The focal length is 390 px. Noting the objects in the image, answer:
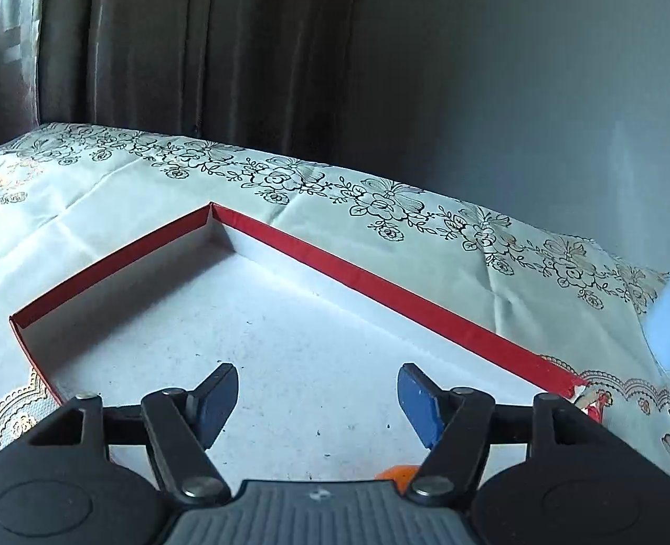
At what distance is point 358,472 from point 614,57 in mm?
963

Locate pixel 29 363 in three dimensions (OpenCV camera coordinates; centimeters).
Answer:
(-19.1, 5.7, 18.7)

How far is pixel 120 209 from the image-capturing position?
1.084ft

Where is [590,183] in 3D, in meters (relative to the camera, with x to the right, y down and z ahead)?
(0.612, -0.213, 0.778)

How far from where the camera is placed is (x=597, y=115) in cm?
70.7

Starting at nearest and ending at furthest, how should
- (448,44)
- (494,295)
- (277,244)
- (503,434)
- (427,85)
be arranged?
(503,434), (277,244), (494,295), (448,44), (427,85)

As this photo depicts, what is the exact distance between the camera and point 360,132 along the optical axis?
3.728ft

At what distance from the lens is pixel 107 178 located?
372 mm

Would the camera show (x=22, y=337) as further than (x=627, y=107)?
No

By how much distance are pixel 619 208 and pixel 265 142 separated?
962mm

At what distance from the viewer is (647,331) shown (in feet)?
1.074

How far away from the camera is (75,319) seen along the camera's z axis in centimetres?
21.7

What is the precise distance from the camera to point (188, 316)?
245mm

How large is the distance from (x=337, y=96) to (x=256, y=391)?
110.1 cm

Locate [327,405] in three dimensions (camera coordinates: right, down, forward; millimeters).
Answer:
(-4, 75, 213)

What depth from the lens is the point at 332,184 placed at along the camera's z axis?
0.441 meters

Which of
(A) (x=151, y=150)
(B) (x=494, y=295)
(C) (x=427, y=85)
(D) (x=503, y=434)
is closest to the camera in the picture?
(D) (x=503, y=434)

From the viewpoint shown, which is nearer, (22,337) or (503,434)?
(503,434)

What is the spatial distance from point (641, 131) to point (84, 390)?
1030 mm

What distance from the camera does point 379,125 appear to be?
1.092 meters

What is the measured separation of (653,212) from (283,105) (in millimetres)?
1009

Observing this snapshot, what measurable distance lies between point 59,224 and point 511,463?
40.2cm
